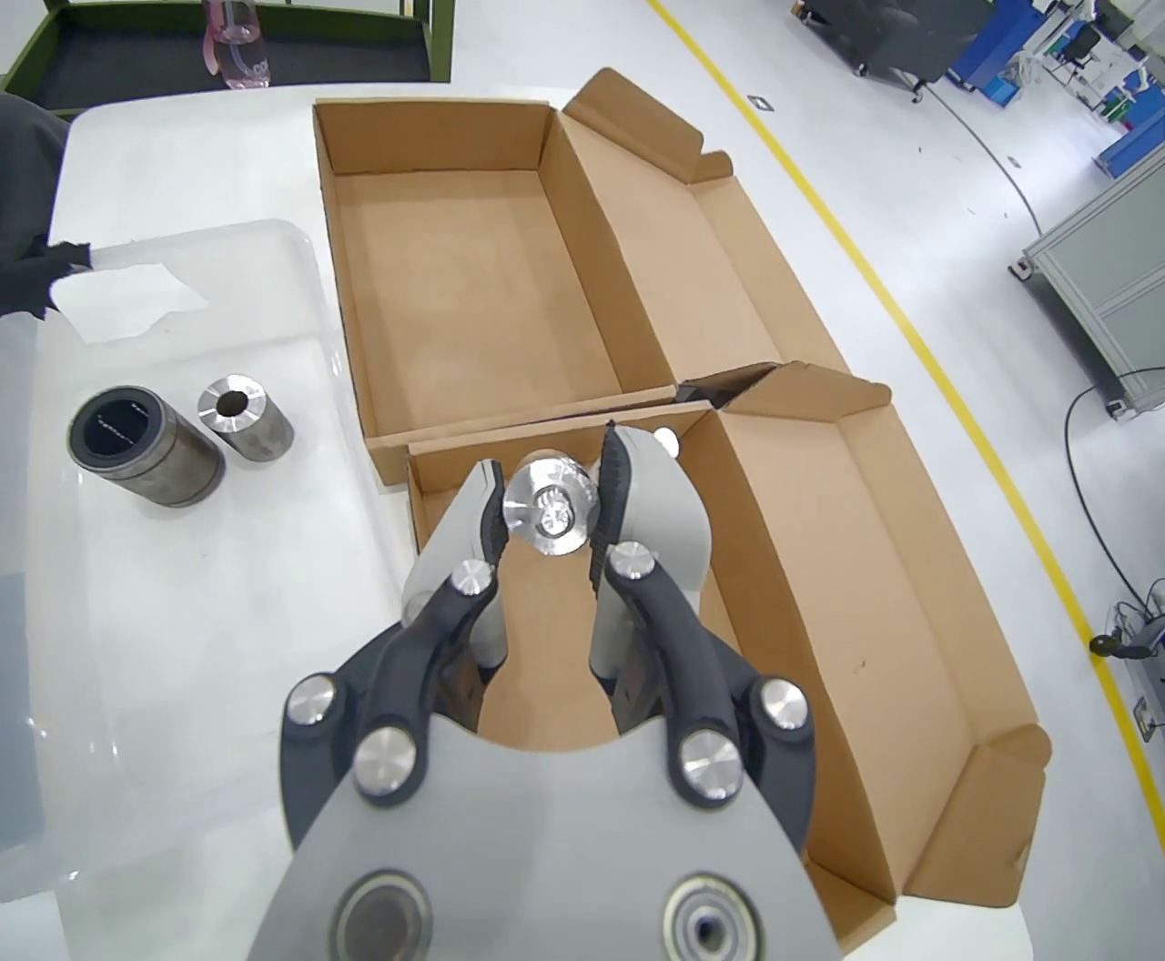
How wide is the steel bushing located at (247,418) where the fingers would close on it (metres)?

0.037 m

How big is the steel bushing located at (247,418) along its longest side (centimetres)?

6.2 cm

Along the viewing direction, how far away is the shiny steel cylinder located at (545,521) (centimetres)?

11.5 cm

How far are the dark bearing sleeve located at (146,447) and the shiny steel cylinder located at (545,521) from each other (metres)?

0.245 m

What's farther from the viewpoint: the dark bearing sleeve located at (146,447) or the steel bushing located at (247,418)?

the steel bushing

